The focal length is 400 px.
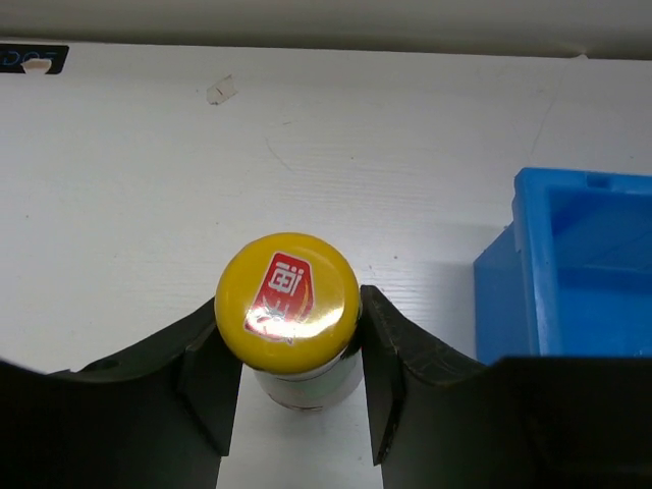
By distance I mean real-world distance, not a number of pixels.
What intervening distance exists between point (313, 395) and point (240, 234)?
187 mm

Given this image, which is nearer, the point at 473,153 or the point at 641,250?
the point at 641,250

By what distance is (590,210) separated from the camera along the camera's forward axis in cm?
20.6

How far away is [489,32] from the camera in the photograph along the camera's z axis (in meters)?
0.352

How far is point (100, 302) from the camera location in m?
0.292

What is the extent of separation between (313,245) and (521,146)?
286mm

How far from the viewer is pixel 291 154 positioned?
1.072 ft

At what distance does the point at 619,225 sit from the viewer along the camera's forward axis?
0.218m

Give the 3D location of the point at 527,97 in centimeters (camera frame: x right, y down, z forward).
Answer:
(17.9, -12.9, 33.9)

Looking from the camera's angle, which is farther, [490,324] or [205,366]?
[490,324]

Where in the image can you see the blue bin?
(555, 265)

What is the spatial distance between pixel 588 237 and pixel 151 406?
0.849ft

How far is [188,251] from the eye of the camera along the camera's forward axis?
0.991ft

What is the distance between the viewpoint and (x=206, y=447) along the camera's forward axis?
93 mm

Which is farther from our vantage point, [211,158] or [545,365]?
[211,158]

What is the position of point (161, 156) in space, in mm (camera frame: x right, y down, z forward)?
(-130, -76, 330)

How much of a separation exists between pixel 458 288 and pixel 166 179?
0.794 feet

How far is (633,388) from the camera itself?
32mm
